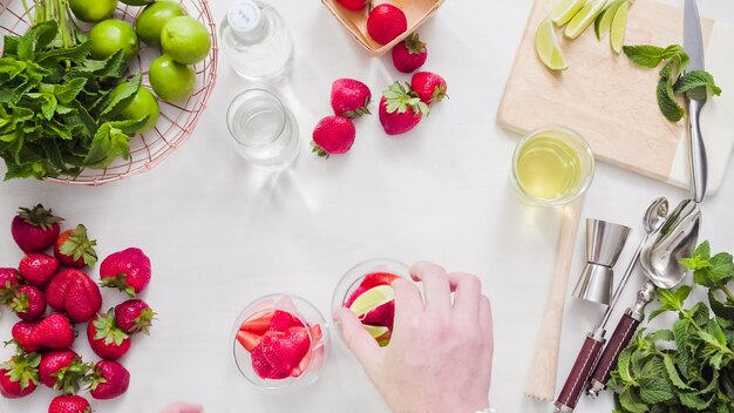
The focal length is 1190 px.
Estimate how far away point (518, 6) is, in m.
1.083
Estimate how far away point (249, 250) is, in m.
1.067
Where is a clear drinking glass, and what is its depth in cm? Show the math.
Location: (308, 359)
Edges: (272, 392), (296, 296)
Span in the image = √((296 - 272)² + (392 - 296)²) = 99 px
Actual span ≈ 8.5 cm
Depth = focal length · actual span / span in the image = 1190 · 8.5 / 99 = 102.2 cm
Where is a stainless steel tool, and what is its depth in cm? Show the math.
Location: (658, 277)
Edges: (590, 394), (695, 202)
Span in the image = √((695 - 590)² + (394 - 202)²) = 219 px
Actual span ≈ 19.6 cm
Depth = focal length · actual span / span in the image = 1190 · 19.6 / 219 = 106.5 cm
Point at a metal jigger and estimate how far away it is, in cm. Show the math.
Location: (600, 261)
Edges: (591, 300), (609, 222)
Span in the image = √((609 - 591)² + (300 - 222)²) = 80 px
Actual span ≈ 7.2 cm
Depth = focal length · actual span / span in the image = 1190 · 7.2 / 80 = 107.1 cm
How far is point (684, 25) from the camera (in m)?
1.077
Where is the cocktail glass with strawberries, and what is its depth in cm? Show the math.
Location: (280, 343)
Edges: (270, 391), (291, 296)
Span in the image = √((291 - 270)² + (391 - 296)²) = 97 px
Actual span ≈ 8.3 cm
Depth = focal length · actual span / span in the image = 1190 · 8.3 / 97 = 101.8 cm
